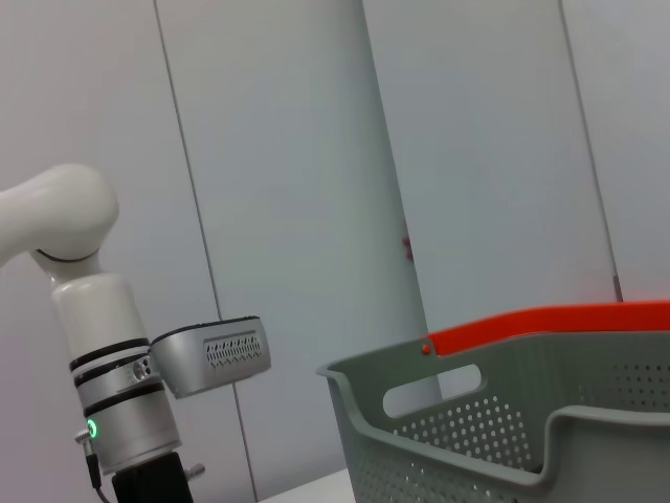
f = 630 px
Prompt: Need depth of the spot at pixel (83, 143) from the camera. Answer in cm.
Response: 80.0 cm

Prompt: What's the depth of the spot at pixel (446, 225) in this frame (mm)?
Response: 791 mm

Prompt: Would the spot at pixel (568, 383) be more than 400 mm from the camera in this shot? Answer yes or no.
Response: yes

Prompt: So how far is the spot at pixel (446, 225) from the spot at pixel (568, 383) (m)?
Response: 0.262 m

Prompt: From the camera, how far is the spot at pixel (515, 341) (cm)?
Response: 61.4 cm

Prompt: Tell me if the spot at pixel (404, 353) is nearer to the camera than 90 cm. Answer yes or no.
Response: yes

